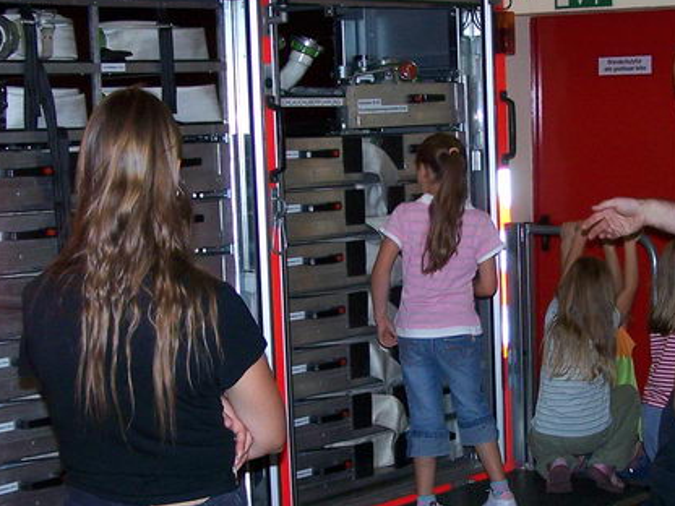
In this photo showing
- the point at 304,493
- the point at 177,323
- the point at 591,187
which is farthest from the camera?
the point at 591,187

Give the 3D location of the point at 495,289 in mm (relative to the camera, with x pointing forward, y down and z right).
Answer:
(5907, 154, 668)

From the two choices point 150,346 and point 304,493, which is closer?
point 150,346

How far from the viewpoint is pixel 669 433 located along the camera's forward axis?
12.4 ft

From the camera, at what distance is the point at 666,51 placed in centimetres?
773

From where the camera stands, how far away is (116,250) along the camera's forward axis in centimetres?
271

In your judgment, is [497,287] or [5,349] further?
[497,287]

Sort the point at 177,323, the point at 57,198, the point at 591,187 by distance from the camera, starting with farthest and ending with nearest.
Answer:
the point at 591,187 > the point at 57,198 > the point at 177,323

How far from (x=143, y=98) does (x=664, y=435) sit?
6.04 feet

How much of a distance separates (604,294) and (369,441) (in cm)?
124

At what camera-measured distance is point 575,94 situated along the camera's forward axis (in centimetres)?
816

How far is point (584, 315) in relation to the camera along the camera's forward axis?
6213 millimetres

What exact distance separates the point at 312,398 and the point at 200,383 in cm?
327

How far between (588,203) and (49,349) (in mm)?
5824

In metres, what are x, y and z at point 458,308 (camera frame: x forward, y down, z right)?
(5.73, 0.23, 0.49)

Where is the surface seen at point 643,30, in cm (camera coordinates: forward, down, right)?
(782, -125, 171)

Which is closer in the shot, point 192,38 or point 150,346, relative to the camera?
point 150,346

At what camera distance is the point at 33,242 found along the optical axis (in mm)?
5006

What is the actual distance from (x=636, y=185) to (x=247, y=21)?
328cm

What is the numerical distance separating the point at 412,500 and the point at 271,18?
2.21 m

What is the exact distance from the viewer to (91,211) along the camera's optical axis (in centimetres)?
277

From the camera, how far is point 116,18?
18.7ft

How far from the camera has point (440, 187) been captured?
18.6 feet
